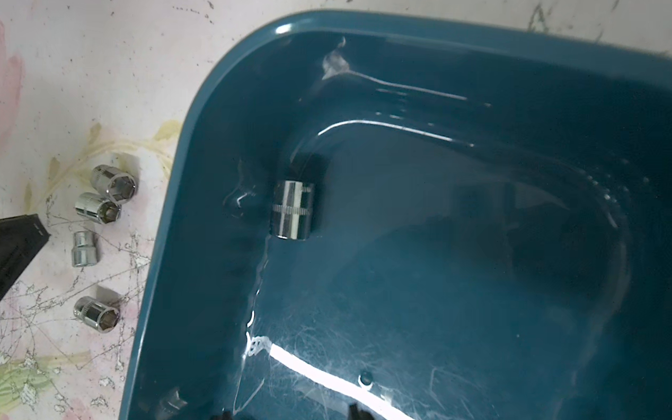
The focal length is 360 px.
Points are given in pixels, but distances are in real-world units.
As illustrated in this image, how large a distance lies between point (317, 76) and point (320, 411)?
14.7cm

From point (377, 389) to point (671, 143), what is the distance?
0.426ft

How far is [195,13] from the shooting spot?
0.204m

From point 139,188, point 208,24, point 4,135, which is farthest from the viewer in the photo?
point 4,135

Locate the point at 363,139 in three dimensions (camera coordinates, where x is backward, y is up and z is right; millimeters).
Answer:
(-167, 29, 11)

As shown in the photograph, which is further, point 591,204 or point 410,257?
point 410,257

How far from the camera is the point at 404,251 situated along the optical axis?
0.162 m

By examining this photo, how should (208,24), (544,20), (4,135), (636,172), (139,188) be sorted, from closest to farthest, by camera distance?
(636,172), (544,20), (208,24), (139,188), (4,135)

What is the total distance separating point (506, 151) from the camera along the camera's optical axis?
0.480ft

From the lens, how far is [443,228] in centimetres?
15.6

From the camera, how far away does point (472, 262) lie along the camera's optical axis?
153mm

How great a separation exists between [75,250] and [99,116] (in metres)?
0.091

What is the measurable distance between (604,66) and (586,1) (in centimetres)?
7.8

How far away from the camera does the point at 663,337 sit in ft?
0.382

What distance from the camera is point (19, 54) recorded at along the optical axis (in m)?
0.269

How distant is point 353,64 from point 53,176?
269mm

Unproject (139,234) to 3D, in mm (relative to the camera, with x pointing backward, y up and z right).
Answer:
(-225, -15, -134)

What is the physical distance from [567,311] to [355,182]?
0.301 ft

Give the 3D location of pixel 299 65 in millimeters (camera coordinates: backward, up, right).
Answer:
(-123, 46, -13)

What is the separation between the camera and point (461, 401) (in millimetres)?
154

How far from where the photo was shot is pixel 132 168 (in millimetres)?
225

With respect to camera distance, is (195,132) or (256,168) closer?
(195,132)
